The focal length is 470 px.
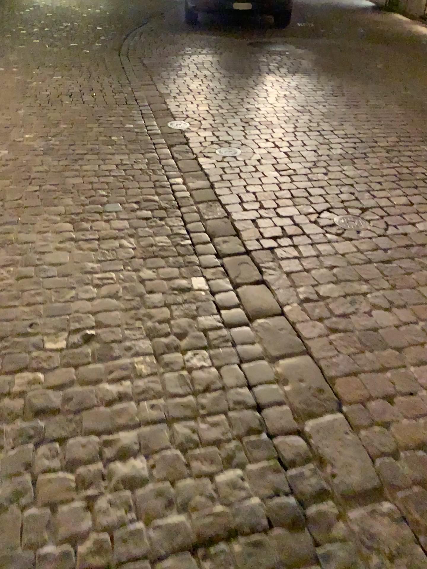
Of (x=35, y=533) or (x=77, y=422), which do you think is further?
(x=77, y=422)

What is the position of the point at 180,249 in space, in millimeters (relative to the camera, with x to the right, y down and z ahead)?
(-163, -147, 2367)

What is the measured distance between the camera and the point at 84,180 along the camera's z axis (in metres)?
3.00

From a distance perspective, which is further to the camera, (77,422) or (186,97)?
(186,97)

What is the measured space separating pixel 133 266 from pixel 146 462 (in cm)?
104

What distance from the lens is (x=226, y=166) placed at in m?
3.29

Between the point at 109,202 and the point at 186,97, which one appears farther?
the point at 186,97

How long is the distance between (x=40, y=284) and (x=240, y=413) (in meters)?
1.06

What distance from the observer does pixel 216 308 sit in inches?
78.0

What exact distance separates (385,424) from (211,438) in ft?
1.83

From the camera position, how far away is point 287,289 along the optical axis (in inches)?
83.1

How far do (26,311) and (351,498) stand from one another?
135 centimetres

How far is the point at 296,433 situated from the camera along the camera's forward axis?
4.84 ft

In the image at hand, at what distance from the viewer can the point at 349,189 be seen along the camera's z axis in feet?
9.94

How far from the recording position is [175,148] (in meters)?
3.55

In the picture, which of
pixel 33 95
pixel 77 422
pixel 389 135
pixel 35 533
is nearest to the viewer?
pixel 35 533

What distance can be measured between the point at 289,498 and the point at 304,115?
3.77 metres

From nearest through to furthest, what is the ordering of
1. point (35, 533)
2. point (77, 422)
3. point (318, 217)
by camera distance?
point (35, 533)
point (77, 422)
point (318, 217)

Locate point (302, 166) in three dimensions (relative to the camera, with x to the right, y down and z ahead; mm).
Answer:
(633, -787, 3330)

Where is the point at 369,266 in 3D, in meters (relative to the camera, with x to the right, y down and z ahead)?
(0.75, -0.06, 2.27)

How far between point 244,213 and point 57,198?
43.2 inches

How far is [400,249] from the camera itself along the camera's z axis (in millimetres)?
2408

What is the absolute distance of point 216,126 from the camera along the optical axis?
13.2 feet
